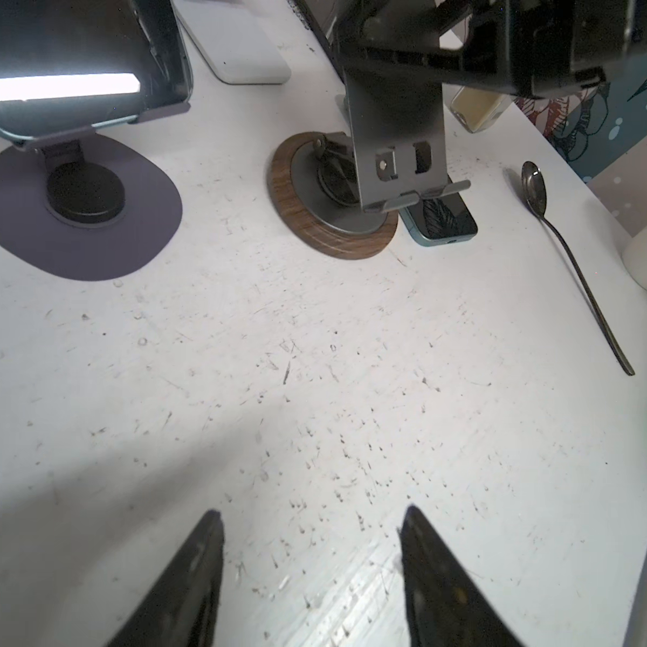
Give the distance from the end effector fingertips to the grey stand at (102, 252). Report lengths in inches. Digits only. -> 5.7
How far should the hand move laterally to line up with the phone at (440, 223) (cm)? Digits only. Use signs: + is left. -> -10.1
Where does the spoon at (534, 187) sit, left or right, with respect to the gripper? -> right
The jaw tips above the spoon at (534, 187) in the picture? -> no
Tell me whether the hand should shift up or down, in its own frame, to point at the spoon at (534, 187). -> up
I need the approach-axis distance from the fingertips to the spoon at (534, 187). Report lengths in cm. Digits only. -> 31.5
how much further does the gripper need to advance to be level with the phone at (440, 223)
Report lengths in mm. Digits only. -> 220
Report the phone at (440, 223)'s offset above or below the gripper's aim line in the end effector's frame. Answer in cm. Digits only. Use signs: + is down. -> -2.1
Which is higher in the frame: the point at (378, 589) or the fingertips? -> the fingertips
